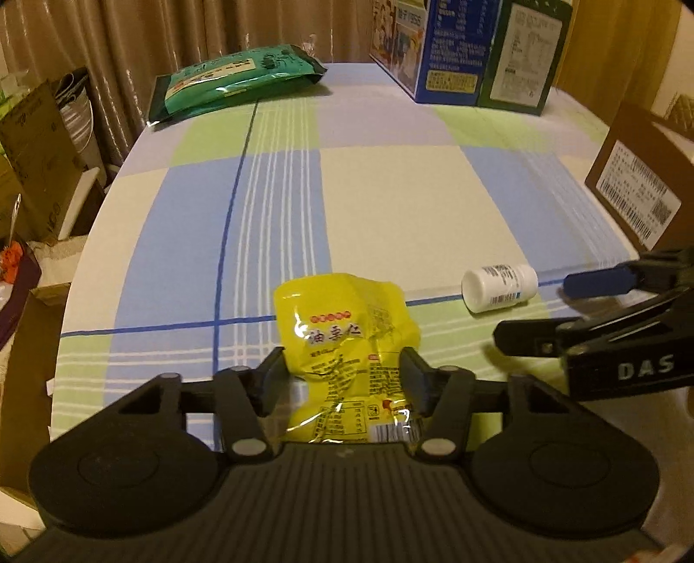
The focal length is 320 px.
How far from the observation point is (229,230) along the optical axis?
0.218 metres

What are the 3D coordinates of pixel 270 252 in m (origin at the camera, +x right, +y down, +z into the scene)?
(-0.049, -0.016, 0.208)

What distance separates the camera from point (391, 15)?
35.0 centimetres

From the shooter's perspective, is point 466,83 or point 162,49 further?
point 162,49

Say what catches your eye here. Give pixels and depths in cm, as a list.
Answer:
- green bag [234,78]: 31.2 cm
- bottle [499,288]: 17.4 cm
- checked tablecloth [391,195]: 24.7 cm
- yellow snack packet [347,321]: 15.3 cm

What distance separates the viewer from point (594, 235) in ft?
0.781

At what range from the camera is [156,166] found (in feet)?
0.866

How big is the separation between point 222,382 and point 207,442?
2.81 inches

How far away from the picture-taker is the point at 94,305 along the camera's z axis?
0.571 feet

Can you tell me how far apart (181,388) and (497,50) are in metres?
0.456

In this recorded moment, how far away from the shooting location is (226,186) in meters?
0.246

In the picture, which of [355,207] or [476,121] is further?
[476,121]

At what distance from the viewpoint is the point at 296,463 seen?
5.6cm

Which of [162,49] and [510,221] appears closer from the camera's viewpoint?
[510,221]

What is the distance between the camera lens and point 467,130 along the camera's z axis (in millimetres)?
325

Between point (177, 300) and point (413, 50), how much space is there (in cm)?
37.9

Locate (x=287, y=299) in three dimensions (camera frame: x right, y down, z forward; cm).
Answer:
(-2.9, 1.1, 15.9)

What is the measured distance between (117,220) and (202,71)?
9.45 inches
